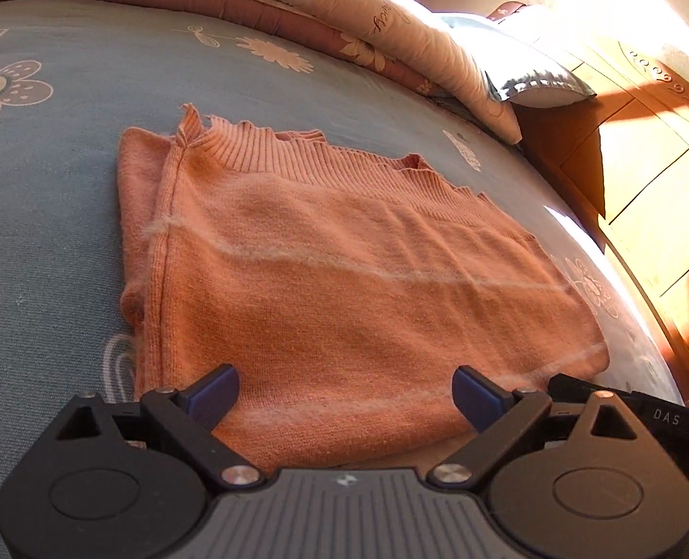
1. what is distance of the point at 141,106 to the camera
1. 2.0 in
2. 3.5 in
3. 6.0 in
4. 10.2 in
4.
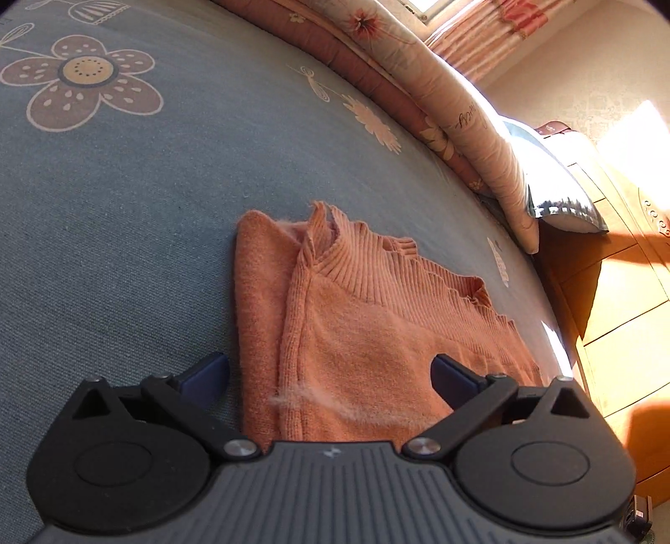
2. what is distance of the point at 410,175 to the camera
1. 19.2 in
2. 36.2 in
1.
